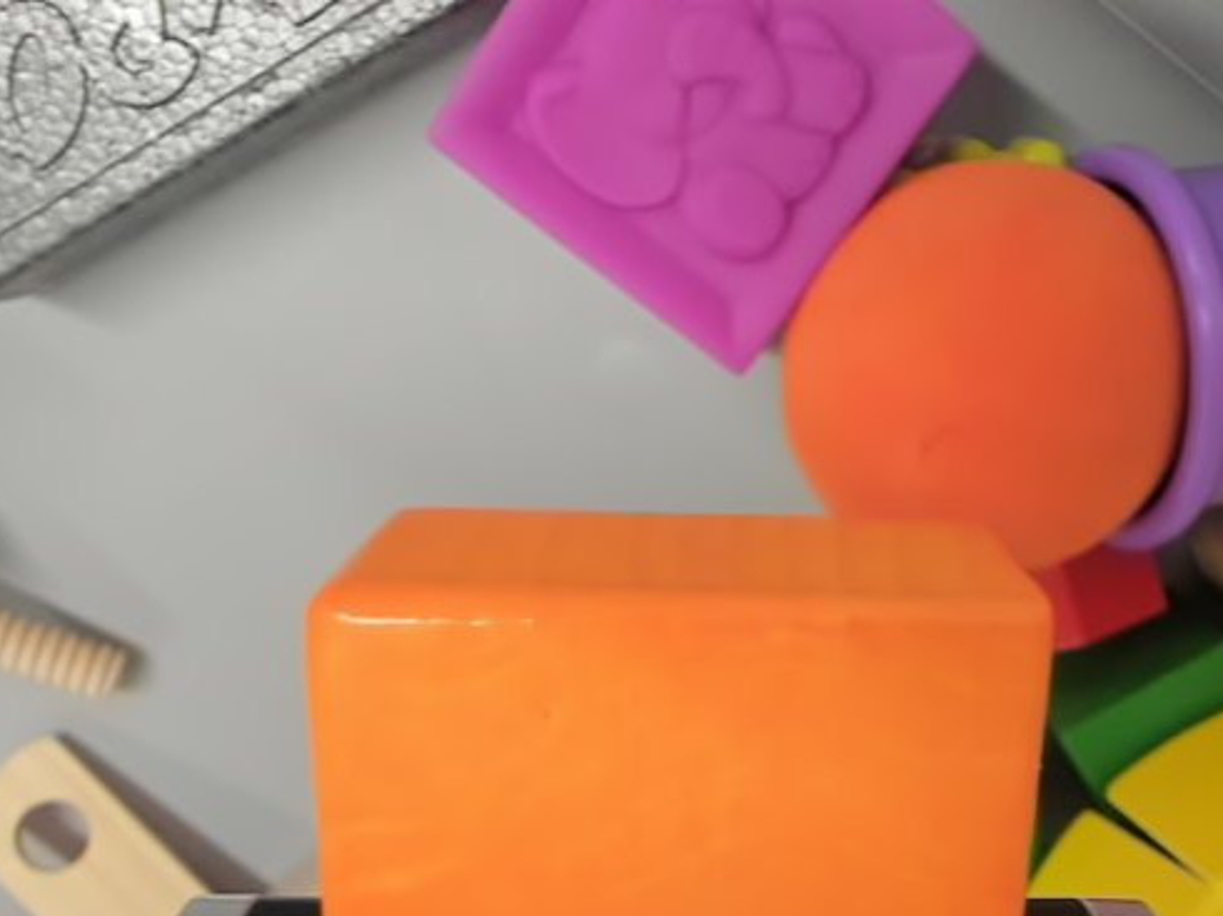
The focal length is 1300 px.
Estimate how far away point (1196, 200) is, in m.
0.17
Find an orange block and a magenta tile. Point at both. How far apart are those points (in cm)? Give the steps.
Orange block: at (680, 784), depth ≈ 7.9 cm
Magenta tile: at (700, 143), depth ≈ 17.7 cm
Offset across the image ≈ 7.1 cm
Depth offset = 17.7 - 7.9 = 9.8 cm
Straight-line distance = sqrt(offset across the image^2 + depth offset^2) = sqrt(7.1^2 + 9.8^2) = 12.1 cm
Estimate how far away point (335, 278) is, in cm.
23.2
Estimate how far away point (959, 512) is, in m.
0.18
